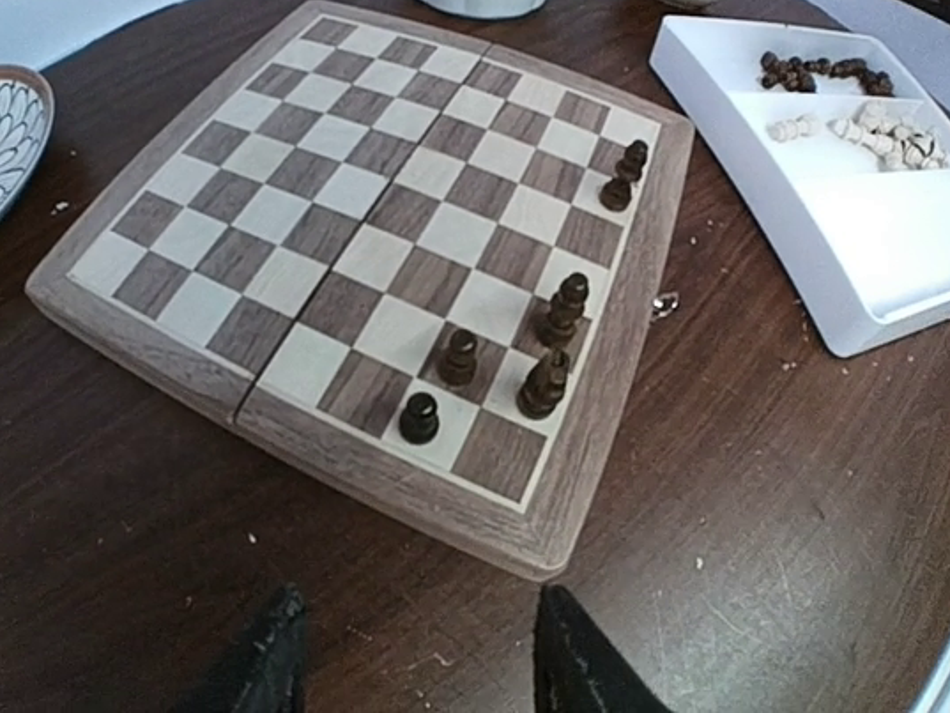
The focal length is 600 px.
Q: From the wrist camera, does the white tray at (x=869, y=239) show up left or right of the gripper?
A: right
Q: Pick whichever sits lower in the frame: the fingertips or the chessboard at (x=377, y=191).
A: the fingertips
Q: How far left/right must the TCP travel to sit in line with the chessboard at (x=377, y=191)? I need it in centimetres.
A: 2.3 centimetres to the left
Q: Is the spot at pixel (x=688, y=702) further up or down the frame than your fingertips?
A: down
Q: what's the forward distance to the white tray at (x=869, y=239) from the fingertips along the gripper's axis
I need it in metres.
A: about 0.256 metres
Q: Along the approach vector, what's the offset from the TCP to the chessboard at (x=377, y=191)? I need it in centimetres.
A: about 23.0 centimetres
